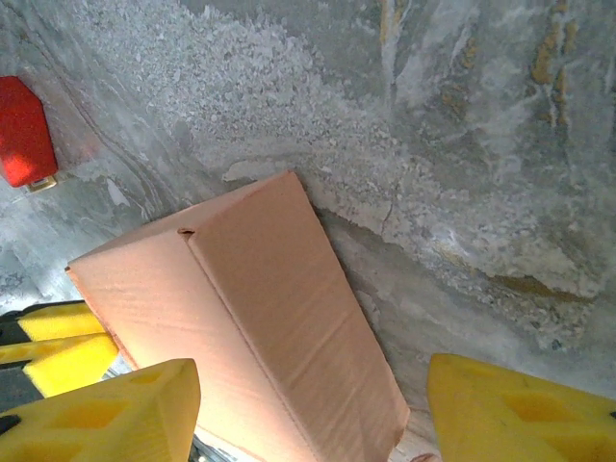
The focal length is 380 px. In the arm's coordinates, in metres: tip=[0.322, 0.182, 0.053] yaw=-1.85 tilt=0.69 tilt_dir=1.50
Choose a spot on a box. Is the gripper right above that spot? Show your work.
Box: at (232, 283)
Where the gripper would land: (389, 289)
Gap right in the image: about -0.027 m
Gap up in the image: about 0.016 m
Image right, in the arm's axes = (cos(yaw), sin(yaw)) = (cos(-1.85), sin(-1.85)) = (-0.276, -0.961)
Image up, in the arm's axes = (-sin(yaw), cos(yaw)) = (0.961, -0.276)
Move = gap right * image right + gap up * image up = -0.027 * (-0.276, -0.961) + 0.016 * (0.961, -0.276) = (0.023, 0.022) m
New position = tip + move = (0.322, 0.182) + (0.023, 0.022) = (0.345, 0.204) m
Length of the move = sqrt(0.023^2 + 0.022^2) = 0.032 m
Lined up (within 0.02 m)? 0.032 >= 0.02, so no
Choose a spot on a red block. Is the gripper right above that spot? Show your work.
Red block: at (26, 151)
Where the gripper would land: (389, 289)
Gap right in the image: about -0.244 m
Gap up in the image: about 0.000 m
Image right, in the arm's axes = (cos(yaw), sin(yaw)) = (cos(-1.85), sin(-1.85)) = (-0.276, -0.961)
Image up, in the arm's axes = (-sin(yaw), cos(yaw)) = (0.961, -0.276)
Move = gap right * image right + gap up * image up = -0.244 * (-0.276, -0.961) + 0.000 * (0.961, -0.276) = (0.067, 0.234) m
New position = tip + move = (0.322, 0.182) + (0.067, 0.234) = (0.389, 0.416) m
Length of the move = sqrt(0.067^2 + 0.234^2) = 0.243 m
Lined up (within 0.02 m)? 0.243 >= 0.02, so no
